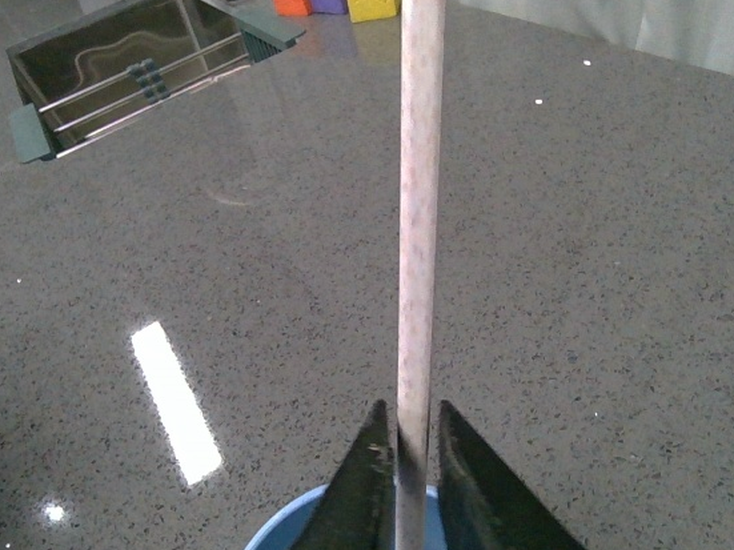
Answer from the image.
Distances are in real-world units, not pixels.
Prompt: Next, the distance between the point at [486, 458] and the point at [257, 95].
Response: 60.4 cm.

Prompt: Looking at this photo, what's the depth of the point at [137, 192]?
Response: 51.9 cm.

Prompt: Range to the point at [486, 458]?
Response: 8.0 cm.

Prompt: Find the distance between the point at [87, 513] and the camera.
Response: 27.7 cm.

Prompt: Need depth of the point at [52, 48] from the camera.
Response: 104.5 cm.

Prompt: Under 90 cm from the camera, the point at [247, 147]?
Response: Yep.

